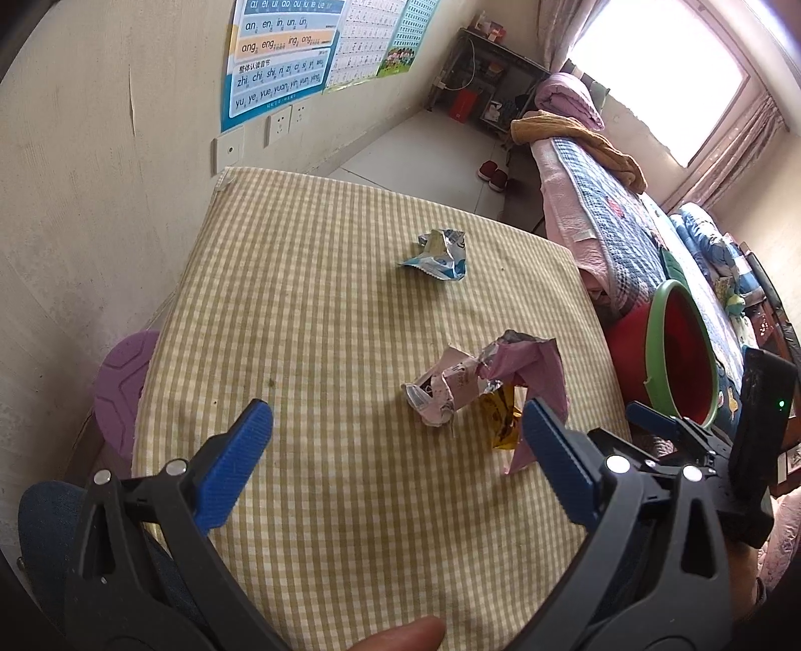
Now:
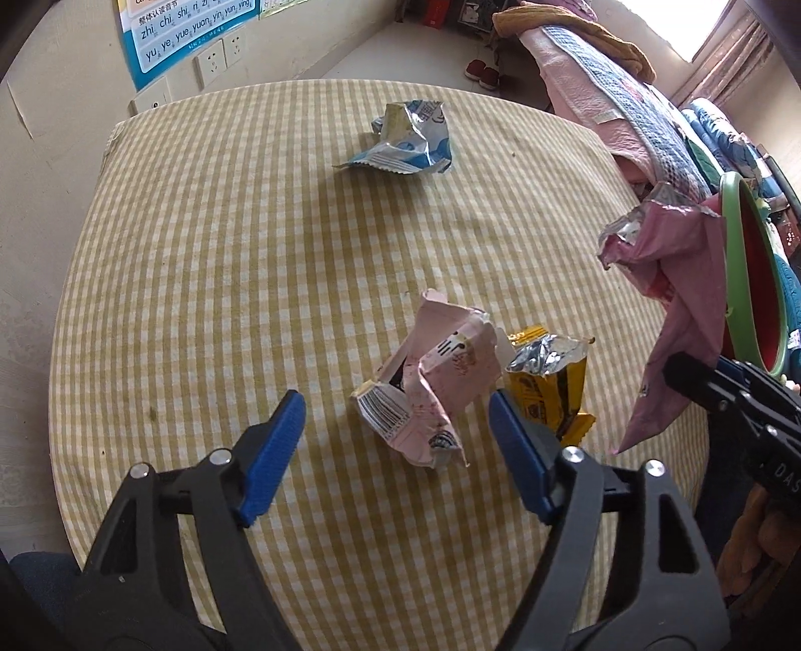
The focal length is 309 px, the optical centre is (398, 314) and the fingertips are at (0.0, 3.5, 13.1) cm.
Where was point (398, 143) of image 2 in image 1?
[437, 258]
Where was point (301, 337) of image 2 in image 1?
[374, 356]
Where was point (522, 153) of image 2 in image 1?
[509, 268]
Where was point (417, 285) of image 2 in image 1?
[437, 341]
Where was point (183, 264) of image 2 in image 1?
[302, 299]
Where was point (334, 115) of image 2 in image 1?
[395, 225]
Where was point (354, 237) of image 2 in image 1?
[405, 308]
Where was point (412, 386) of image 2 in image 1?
[436, 382]
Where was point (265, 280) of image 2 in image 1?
[355, 321]
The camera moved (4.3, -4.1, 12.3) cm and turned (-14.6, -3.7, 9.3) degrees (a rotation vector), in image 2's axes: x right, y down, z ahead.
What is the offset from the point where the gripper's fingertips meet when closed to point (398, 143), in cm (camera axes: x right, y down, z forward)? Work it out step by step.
Same point in image 1: (437, 258)
Lens distortion: significant, but it mostly cancels in the depth
Corrected for the turn = (437, 258) rotated by (14.6, 3.7, -9.3) degrees = (444, 162)
Parallax in x = 444 - 398 = 46 px
Pixels from centre = 444 - 398 = 46 px
Depth = (focal length * move right - pixels from centre * move ahead) / parallax = (309 * 4.3 - 46 * 12.3) / 46 = (1328.7 - 565.8) / 46 = 762.9 / 46 = 16.6 cm
Right of the camera ≈ 0.0 cm
Down from the camera ≈ -10.3 cm
From the fingertips = (right, down, depth) - fingertips = (0.0, -10.3, 16.6) - (0.0, 3.5, 13.1) = (0.0, -13.8, 3.5) cm
If I closed now, would that point be between the fingertips? no
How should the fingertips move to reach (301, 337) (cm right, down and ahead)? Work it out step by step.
Same point in image 1: (374, 356)
Lens distortion: small
Corrected for the turn = (374, 356) rotated by (14.6, 3.7, -9.3) degrees = (395, 279)
Parallax in x = 395 - 301 = 94 px
Pixels from centre = 395 - 398 = -3 px
Depth = (focal length * move right - pixels from centre * move ahead) / parallax = (309 * 4.3 - (-3) * 12.3) / 94 = (1328.7 - (-36.9)) / 94 = 1365.6 / 94 = 14.5 cm
Right of the camera ≈ -4.8 cm
Down from the camera ≈ 1.2 cm
From the fingertips = (right, down, depth) - fingertips = (-4.8, 1.2, 14.5) - (0.0, 3.5, 13.1) = (-4.8, -2.3, 1.4) cm
If I closed now, would that point be between the fingertips? no
